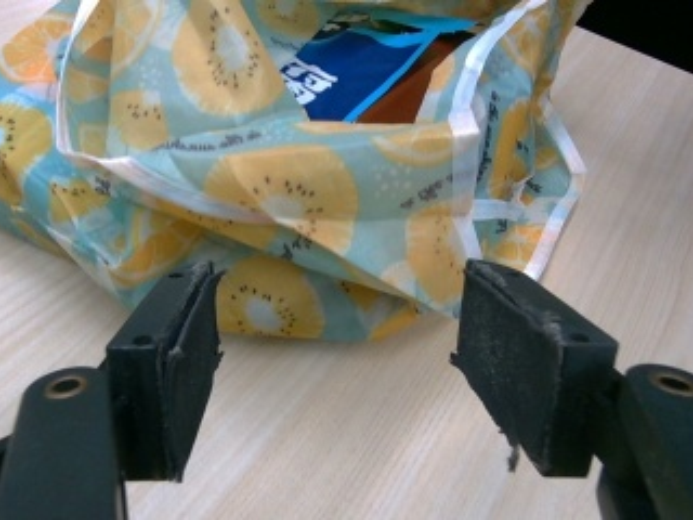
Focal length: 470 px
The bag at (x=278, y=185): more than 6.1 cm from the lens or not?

Yes

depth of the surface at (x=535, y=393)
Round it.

Approx. 8 cm

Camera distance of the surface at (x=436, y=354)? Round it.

Approx. 22 cm

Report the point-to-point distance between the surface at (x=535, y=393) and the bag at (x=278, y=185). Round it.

Approx. 9 cm

